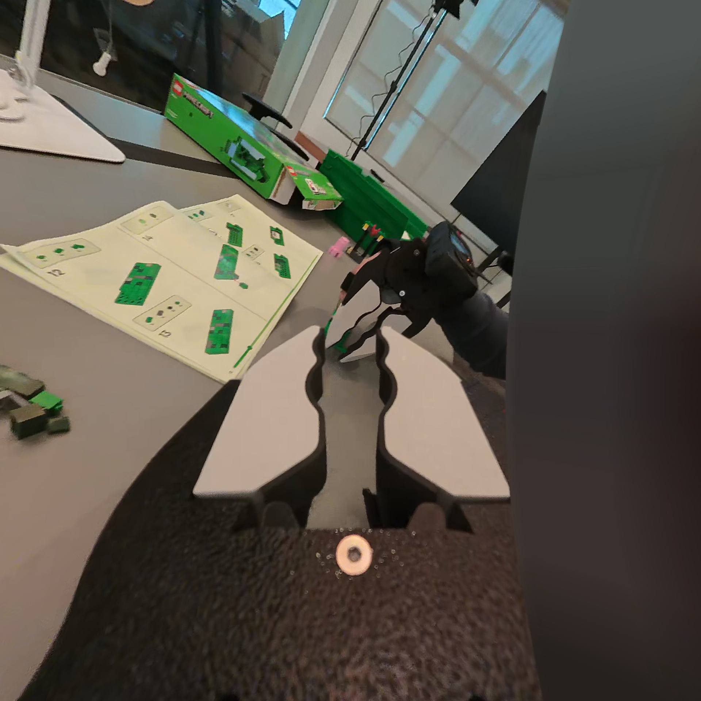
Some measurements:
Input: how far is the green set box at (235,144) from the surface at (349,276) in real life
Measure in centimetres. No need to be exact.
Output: Straight line: 44 cm.
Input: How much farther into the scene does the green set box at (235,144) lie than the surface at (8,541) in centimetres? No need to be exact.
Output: 44 cm more distance.
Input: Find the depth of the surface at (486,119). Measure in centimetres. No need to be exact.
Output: Somewhere near 352 cm.
